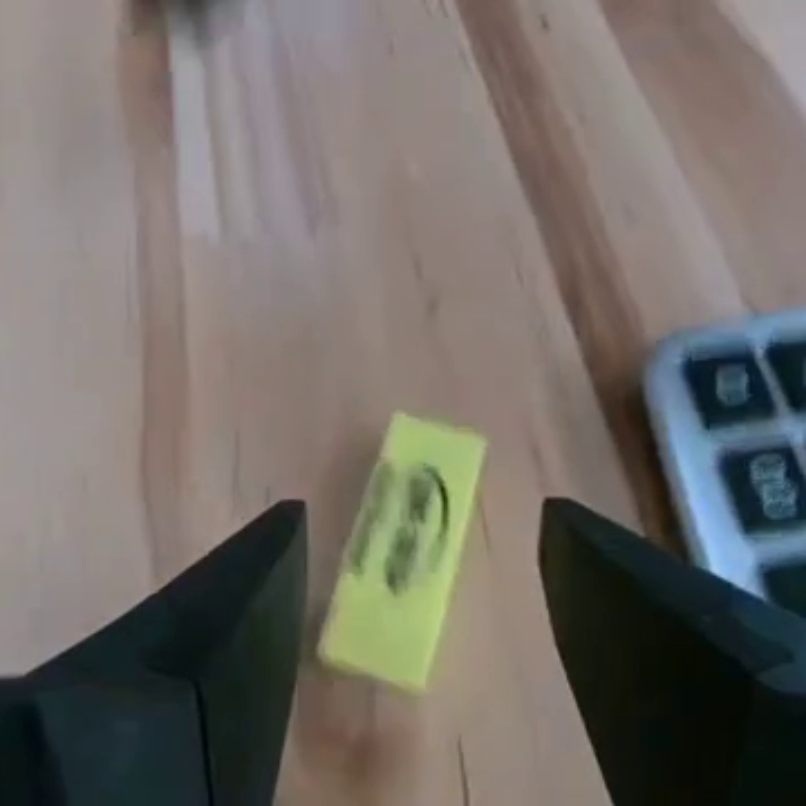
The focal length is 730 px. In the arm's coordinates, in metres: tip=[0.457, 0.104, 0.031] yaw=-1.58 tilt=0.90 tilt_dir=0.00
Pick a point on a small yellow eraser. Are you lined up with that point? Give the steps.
Small yellow eraser: pixel (401, 545)
Going straight down, the gripper lands at: (425, 581)
Error right in the picture ~ -0.005 m
Error up in the picture ~ 0.006 m
Picture right, in the arm's axes = (cos(yaw), sin(yaw)) = (cos(-1.58), sin(-1.58)) = (-0.009, -1.000)
Picture up, in the arm's axes = (-sin(yaw), cos(yaw)) = (1.000, -0.009)
Move = error right * picture right + error up * picture up = -0.005 * (-0.009, -1.000) + 0.006 * (1.000, -0.009) = (0.006, 0.005) m
Target = tip + move = (0.457, 0.104) + (0.006, 0.005) = (0.463, 0.109) m
Distance to move = sqrt(0.006**2 + 0.005**2) = 0.008 m
Lined up (within 0.02 m)? 0.008 < 0.02, so yes
